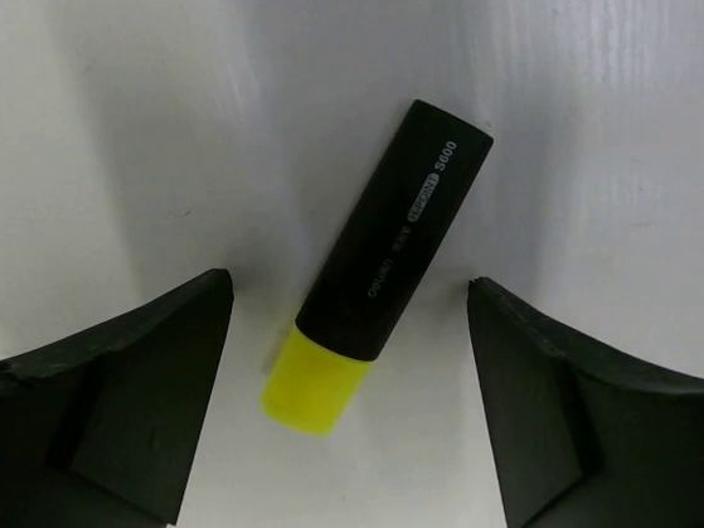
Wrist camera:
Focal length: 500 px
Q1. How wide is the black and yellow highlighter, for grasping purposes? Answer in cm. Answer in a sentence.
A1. The breadth of the black and yellow highlighter is about 2.6 cm.

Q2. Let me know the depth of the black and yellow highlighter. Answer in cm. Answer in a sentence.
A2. The z-distance from the camera to the black and yellow highlighter is 13.0 cm.

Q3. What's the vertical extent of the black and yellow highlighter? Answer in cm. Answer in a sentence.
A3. As it sits, the black and yellow highlighter is 1.6 cm tall.

